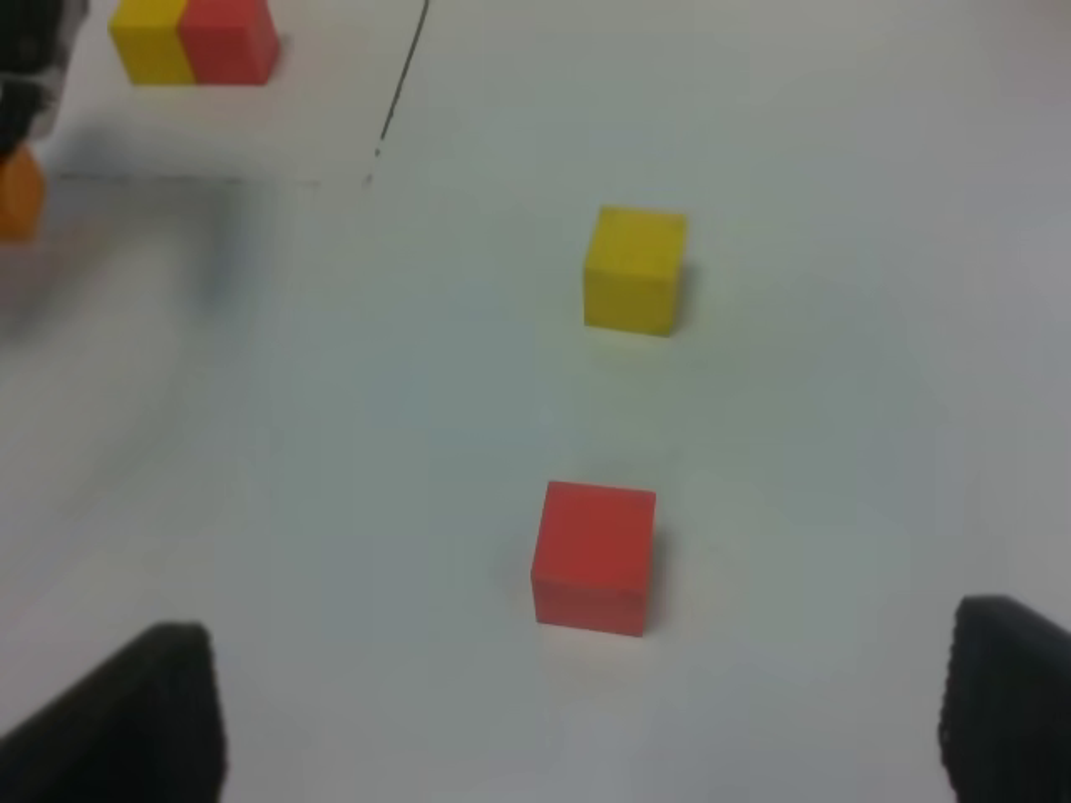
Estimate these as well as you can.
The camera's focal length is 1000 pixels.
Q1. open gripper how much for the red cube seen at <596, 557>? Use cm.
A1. 4.1 centimetres

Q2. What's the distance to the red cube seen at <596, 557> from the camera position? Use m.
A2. 0.356 metres

